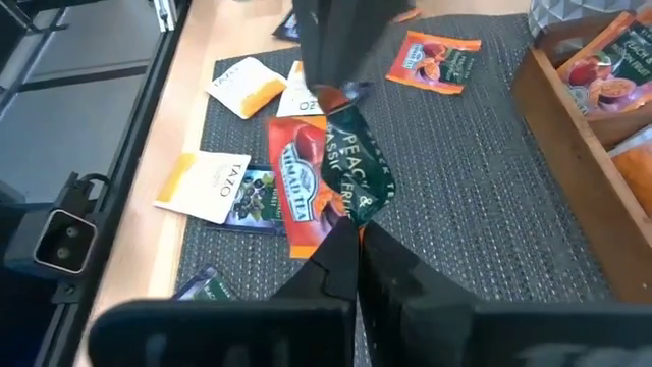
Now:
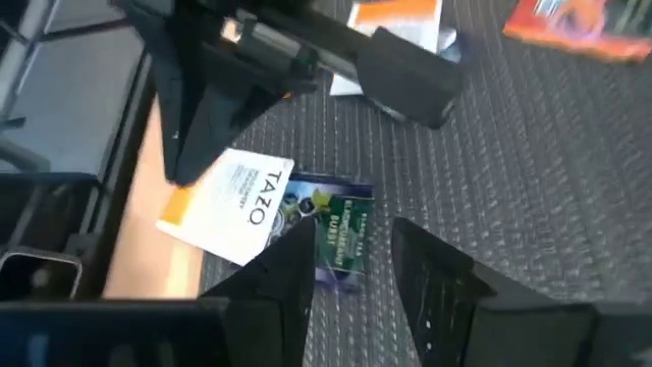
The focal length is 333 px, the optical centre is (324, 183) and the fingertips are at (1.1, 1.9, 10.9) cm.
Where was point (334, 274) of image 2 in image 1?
[275, 223]
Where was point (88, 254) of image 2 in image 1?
[100, 225]
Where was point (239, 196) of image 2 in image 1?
[213, 179]
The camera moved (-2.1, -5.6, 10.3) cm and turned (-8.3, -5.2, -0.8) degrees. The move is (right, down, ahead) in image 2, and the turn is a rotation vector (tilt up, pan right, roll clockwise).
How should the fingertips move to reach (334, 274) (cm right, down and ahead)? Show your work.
Match in image 1: (275, 223)
Lens distortion: small
Corrected for the turn = (275, 223) rotated by (8.3, 5.2, 0.8) degrees = (306, 174)
Parallax in y = 174 - 274 = -100 px
Pixels from centre = 174 - 183 = -9 px
Depth = (focal length * move down - pixels from centre * move ahead) / parallax = (333 * (-5.6) - (-9) * 10.3) / (-100) = (-1864.8 - (-92.7)) / (-100) = -1772.1 / (-100) = 17.7 cm
Right of the camera = (x - centre x) * depth / focal length = (334 - 324) * 17.7 / 333 = 0.5 cm
Down from the camera = (y - centre y) * depth / focal length = (274 - 183) * 17.7 / 333 = 4.8 cm
Offset = (right, down, depth) - fingertips = (0.5, 4.8, 17.7) - (1.1, 1.9, 10.9) = (-0.6, 2.9, 6.8) cm
Between the fingers? no
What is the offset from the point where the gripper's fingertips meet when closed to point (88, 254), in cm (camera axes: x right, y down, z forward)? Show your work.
Match in image 1: (100, 225)
Lens distortion: small
Corrected for the turn = (100, 225) rotated by (8.3, 5.2, 0.8) degrees = (143, 173)
Parallax in y = 173 - 254 = -81 px
Pixels from centre = 173 - 183 = -10 px
Depth = (focal length * move down - pixels from centre * move ahead) / parallax = (333 * (-5.6) - (-10) * 10.3) / (-81) = (-1864.8 - (-103)) / (-81) = -1761.8 / (-81) = 21.8 cm
Right of the camera ~ -15.7 cm
Down from the camera ~ 4.7 cm
Offset = (right, down, depth) - fingertips = (-15.7, 4.7, 21.8) - (1.1, 1.9, 10.9) = (-16.8, 2.8, 10.9) cm
Between the fingers? no
